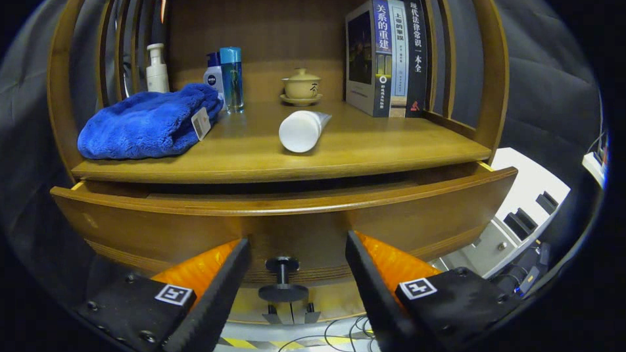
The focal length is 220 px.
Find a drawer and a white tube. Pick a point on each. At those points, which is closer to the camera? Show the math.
Drawer: at (149, 224), depth ≈ 12.6 cm
White tube: at (302, 127), depth ≈ 19.4 cm
Comparison: 12.6 < 19.4
Answer: drawer
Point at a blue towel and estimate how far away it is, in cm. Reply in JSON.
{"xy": [141, 128], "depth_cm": 17.6}
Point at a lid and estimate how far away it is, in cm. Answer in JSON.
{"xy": [302, 75], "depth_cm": 40.9}
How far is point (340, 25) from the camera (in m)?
0.428
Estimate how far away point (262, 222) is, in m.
0.128
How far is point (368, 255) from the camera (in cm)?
10.4
